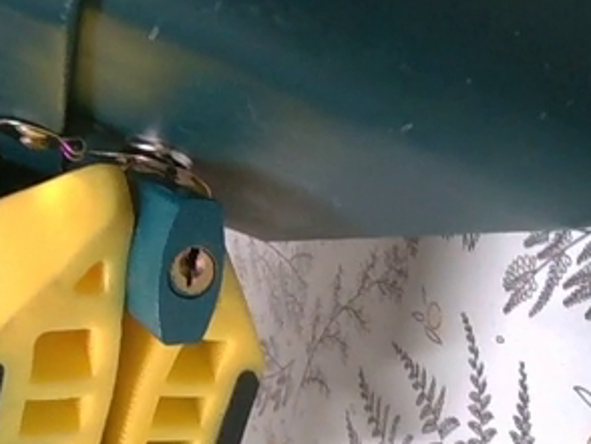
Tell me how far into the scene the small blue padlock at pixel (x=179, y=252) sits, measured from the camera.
approx. 13.0 cm
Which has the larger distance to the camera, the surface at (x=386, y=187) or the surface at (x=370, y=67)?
the surface at (x=386, y=187)
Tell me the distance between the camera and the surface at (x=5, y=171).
approx. 22.0 cm
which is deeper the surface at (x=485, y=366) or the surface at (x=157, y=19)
the surface at (x=485, y=366)
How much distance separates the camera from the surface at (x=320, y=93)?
approx. 8.1 cm
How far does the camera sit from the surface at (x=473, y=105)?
approx. 7.9 cm
